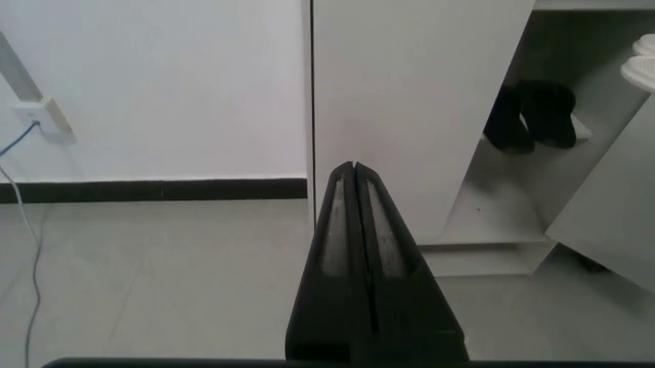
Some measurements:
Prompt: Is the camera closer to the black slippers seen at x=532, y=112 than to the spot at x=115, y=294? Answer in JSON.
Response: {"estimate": true}

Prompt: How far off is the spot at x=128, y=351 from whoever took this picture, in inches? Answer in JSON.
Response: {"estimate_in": 27.9}

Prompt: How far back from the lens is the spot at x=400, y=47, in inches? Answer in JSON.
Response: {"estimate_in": 17.1}

